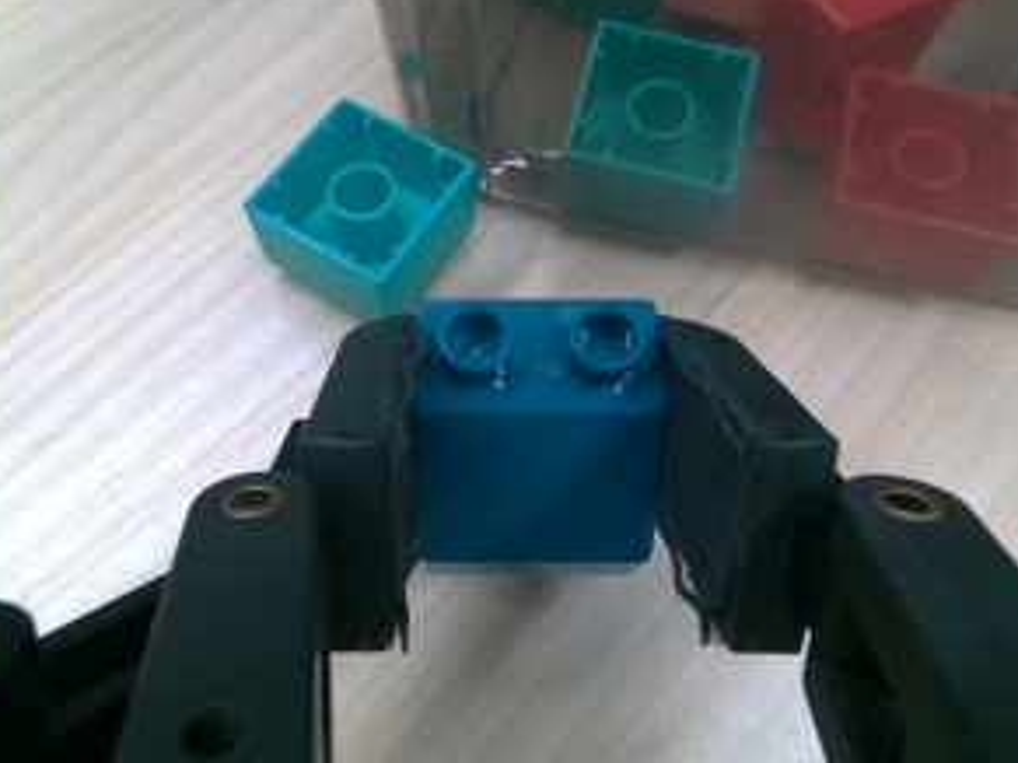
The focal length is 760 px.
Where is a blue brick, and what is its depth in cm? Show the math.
Position in the image: (362, 211)
Edge pixels: (289, 157), (446, 262)
Span in the image = sqrt((446 - 289)^2 + (262 - 157)^2) = 189 px
Physical span: about 3.6 cm
Distance = focal length * physical span / span in the image = 760 * 3.6 / 189 = 14.5 cm
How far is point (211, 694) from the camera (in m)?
0.051
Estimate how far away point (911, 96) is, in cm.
11.0
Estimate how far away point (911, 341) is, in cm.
15.1
